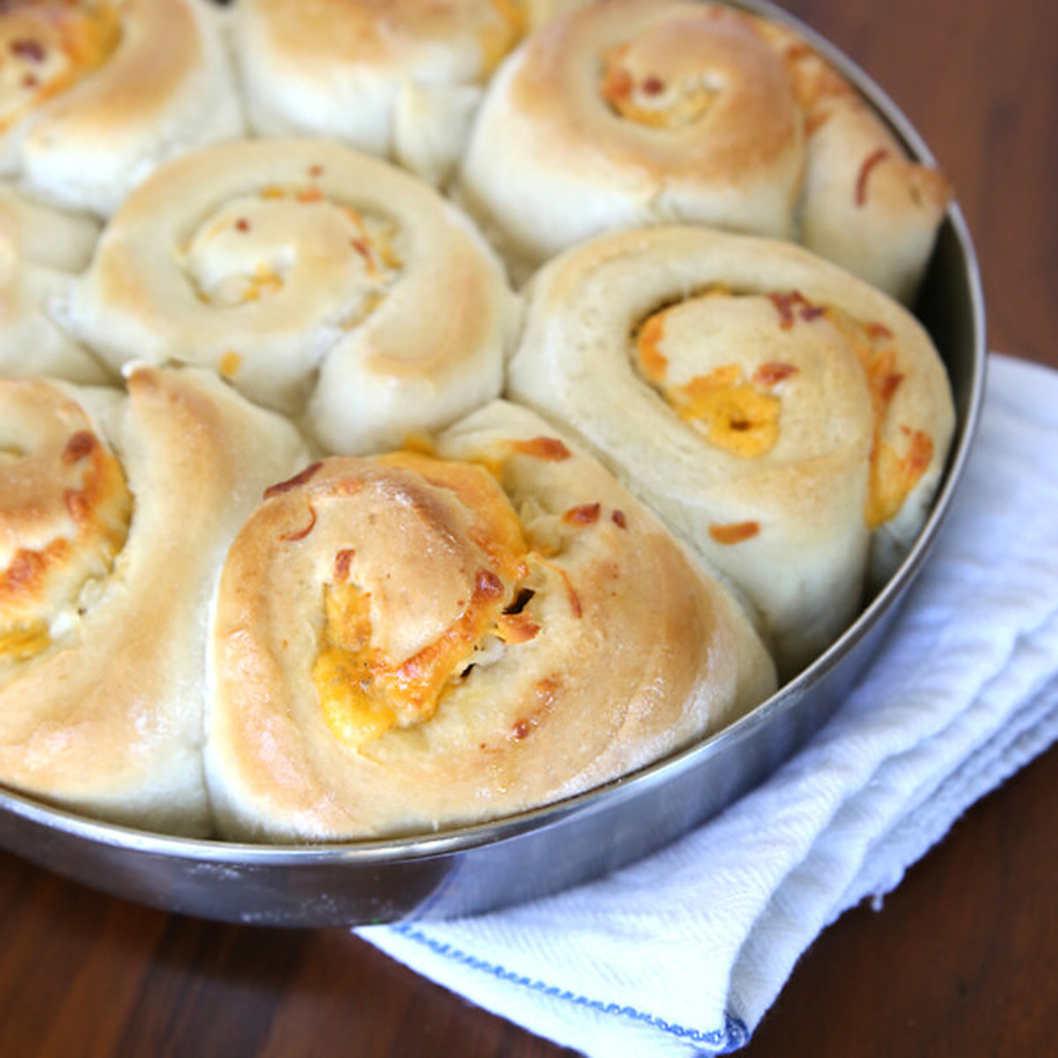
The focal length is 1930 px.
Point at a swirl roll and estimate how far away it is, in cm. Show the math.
Location: (455, 640)
Opposite edges: (212, 683), (725, 593)
Size in pixels = √((725 - 212)² + (683 - 593)²) = 521 px
Actual size ≈ 8.5 cm
Depth = focal length · actual size / size in pixels = 1930 · 8.5 / 521 = 31.5 cm
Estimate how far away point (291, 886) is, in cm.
31.1
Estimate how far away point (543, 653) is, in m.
0.313
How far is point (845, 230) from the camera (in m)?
0.395
